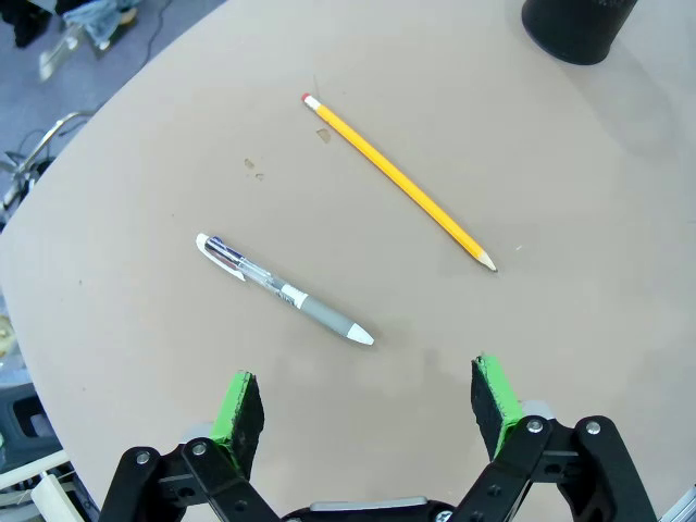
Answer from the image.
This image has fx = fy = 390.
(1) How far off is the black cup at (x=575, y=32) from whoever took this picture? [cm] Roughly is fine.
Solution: 21
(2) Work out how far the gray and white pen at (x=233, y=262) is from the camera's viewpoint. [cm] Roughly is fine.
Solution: 27
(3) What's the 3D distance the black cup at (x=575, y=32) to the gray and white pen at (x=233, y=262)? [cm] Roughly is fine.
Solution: 30
